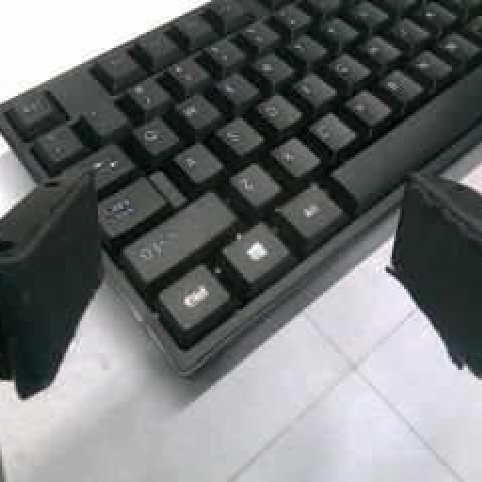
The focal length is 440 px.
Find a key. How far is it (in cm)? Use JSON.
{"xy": [161, 256], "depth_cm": 13.3}
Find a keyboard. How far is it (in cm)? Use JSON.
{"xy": [252, 123], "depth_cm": 16.5}
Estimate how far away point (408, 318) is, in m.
0.143
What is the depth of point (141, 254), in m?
0.134
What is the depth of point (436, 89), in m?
0.173
